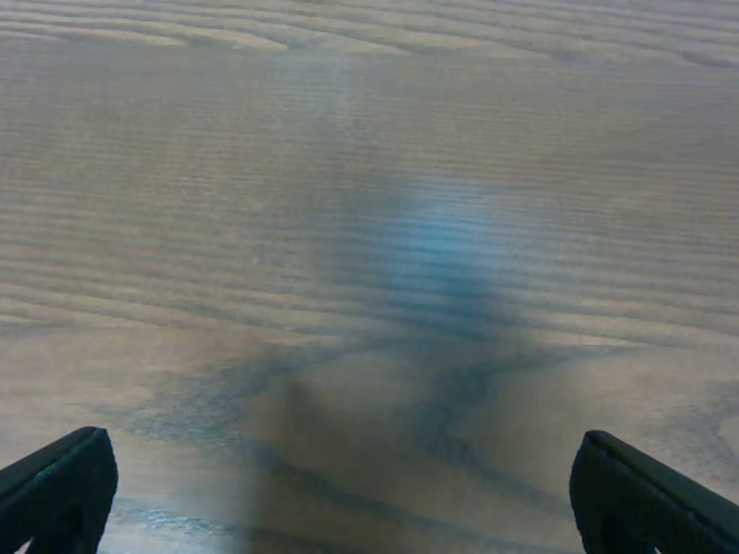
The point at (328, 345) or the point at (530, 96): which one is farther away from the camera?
point at (530, 96)
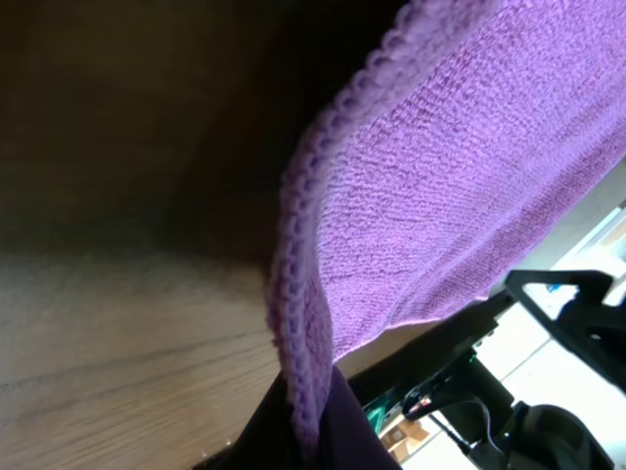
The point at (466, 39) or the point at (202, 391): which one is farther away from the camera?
point at (202, 391)
